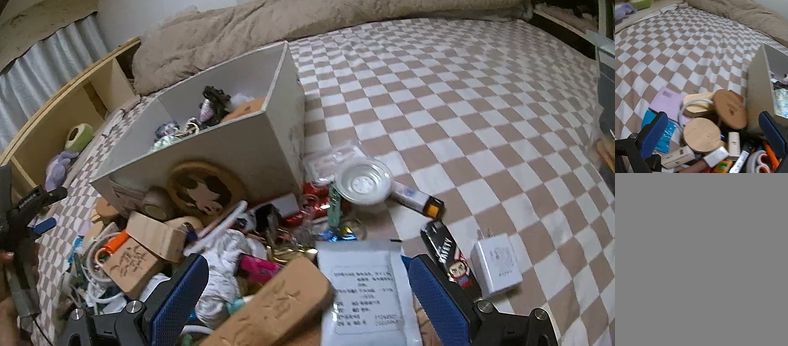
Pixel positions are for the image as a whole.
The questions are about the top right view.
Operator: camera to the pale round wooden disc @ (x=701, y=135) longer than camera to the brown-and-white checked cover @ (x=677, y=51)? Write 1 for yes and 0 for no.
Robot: 0
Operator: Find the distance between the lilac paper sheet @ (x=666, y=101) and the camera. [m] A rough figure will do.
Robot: I'd say 0.22 meters.
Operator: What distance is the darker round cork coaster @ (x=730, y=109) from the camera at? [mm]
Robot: Approximately 206 millimeters.
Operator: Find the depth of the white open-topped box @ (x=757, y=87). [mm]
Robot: About 228 millimeters.
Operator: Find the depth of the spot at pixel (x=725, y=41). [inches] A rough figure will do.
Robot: Depth: 18 inches.
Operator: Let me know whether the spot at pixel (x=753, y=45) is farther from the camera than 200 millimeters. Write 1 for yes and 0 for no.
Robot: 1
